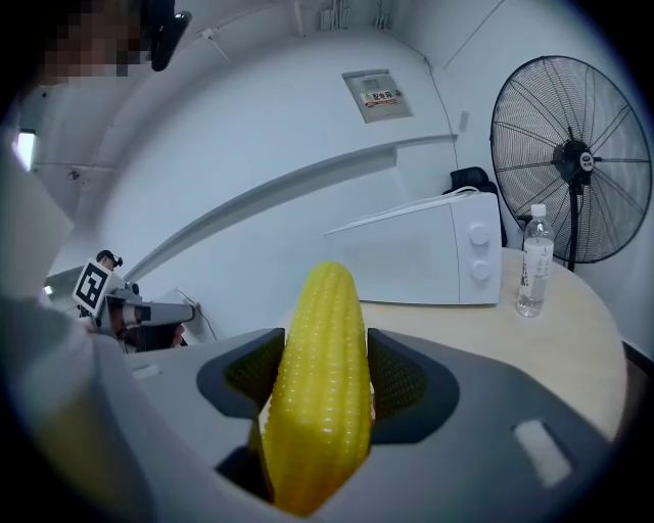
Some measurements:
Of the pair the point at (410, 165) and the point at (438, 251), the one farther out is the point at (410, 165).
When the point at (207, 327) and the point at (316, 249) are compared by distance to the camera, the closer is the point at (316, 249).
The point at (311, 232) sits 1.28 m from the camera.
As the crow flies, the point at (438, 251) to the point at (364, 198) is 1.04 m.
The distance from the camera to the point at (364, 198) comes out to 1.22 m.
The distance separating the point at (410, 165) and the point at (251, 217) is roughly 1.41 m.
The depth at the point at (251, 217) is 1.26 m.
